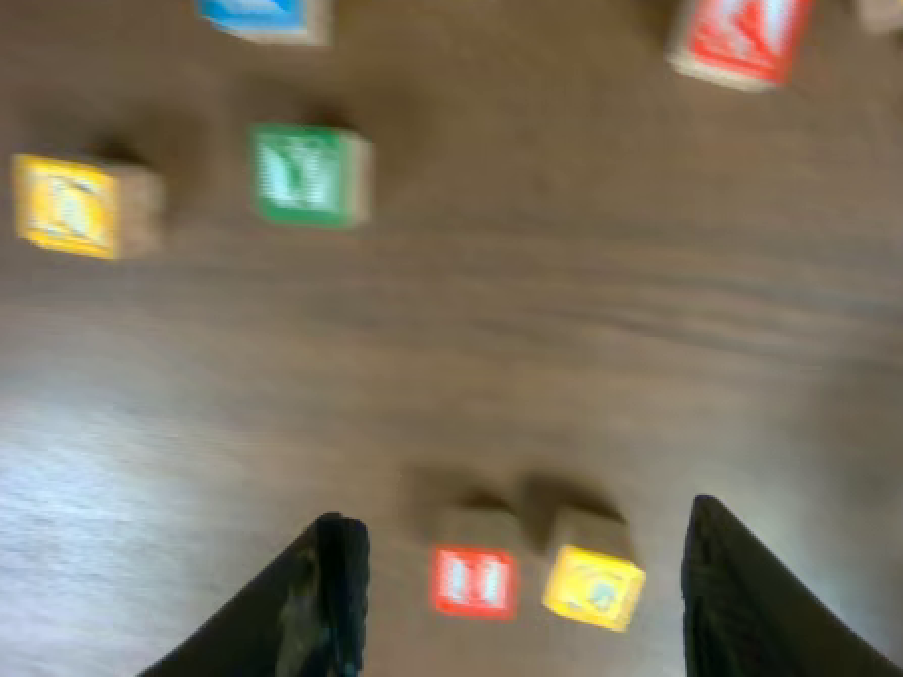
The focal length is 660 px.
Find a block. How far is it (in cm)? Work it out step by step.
Location: (89, 201)
Opposite edges: (82, 254), (91, 161)
Size in pixels = √((91 − 82)² + (254 − 161)²) = 93 px
True size ≈ 3.3 cm
Distance = focal length × true size / size in pixels = 660 × 3.3 / 93 = 23.4 cm
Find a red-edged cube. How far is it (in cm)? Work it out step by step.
Location: (475, 572)
Opposite edges: (433, 583), (518, 583)
Size in pixels = 518 − 433 = 85 px
True size ≈ 3.3 cm
Distance = focal length × true size / size in pixels = 660 × 3.3 / 85 = 25.6 cm
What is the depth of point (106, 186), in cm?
22.6
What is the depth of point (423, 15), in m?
0.24
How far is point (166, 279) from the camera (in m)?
0.27
